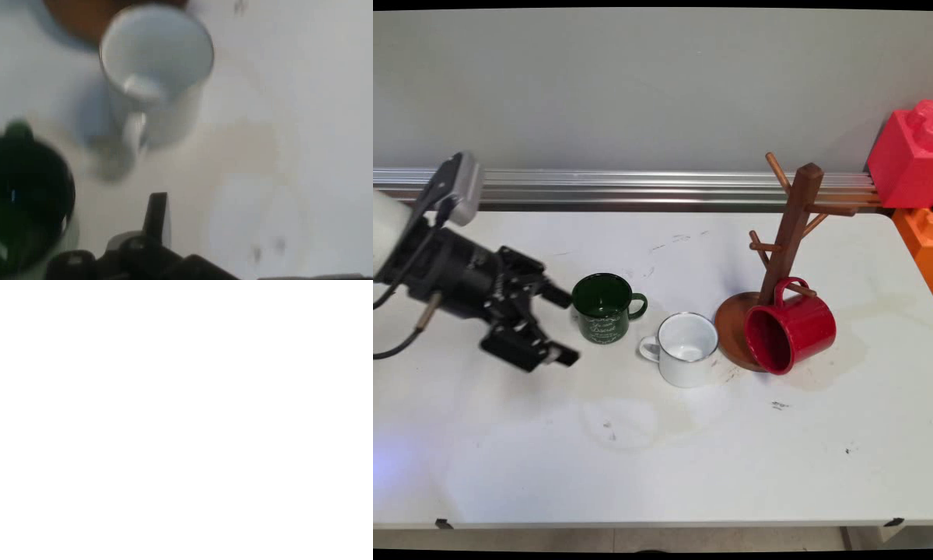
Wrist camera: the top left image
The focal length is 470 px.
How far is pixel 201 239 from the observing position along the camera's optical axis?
36.6 centimetres

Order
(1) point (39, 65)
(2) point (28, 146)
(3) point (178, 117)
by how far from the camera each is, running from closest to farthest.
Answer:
(2) point (28, 146) → (3) point (178, 117) → (1) point (39, 65)

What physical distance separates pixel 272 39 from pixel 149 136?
0.558ft

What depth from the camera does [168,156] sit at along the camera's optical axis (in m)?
0.395

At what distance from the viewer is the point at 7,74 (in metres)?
0.417

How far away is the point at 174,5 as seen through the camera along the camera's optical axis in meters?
0.457

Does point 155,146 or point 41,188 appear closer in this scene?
point 41,188

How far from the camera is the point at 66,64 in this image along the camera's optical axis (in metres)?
0.428

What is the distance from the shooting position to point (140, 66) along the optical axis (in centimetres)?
40.5

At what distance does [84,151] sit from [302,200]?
182 mm

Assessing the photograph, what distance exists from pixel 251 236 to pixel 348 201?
8.8 cm

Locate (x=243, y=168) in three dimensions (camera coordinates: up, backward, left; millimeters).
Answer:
(-24, -396, -48)

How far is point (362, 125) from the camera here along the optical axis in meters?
0.427

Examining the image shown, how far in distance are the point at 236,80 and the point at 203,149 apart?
7.9cm

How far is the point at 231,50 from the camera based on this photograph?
453mm

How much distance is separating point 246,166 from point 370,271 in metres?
0.121

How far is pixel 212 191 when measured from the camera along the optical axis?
385 mm

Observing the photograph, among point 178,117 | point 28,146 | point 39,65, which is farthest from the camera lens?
point 39,65

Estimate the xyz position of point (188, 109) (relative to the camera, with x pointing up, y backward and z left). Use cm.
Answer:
(2.3, -36.3, -0.1)

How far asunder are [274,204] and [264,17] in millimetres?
198

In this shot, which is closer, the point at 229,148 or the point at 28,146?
the point at 28,146

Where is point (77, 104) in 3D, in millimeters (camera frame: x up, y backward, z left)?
(31, -410, 94)

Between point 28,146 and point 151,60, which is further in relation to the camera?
point 151,60
